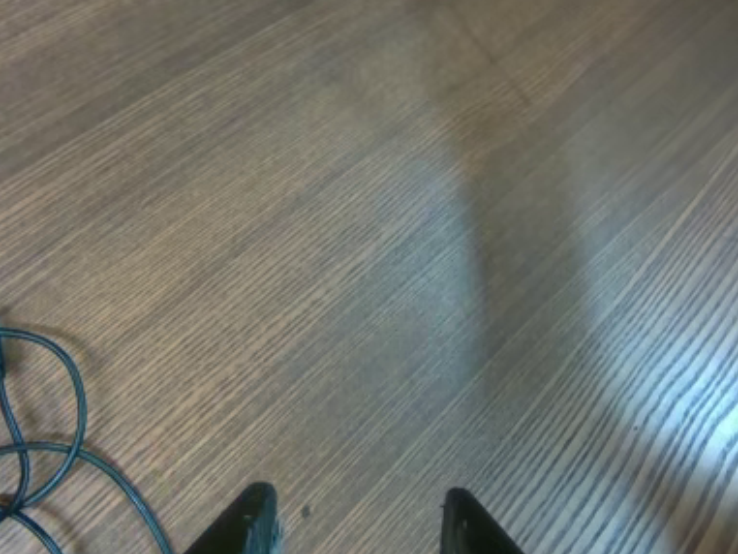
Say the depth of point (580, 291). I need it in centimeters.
39.1
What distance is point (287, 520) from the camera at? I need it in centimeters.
29.4
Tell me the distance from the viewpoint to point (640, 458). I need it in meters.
0.365
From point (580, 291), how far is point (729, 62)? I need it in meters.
0.274
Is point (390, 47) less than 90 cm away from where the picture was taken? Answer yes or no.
yes
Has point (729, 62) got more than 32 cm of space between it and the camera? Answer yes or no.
yes
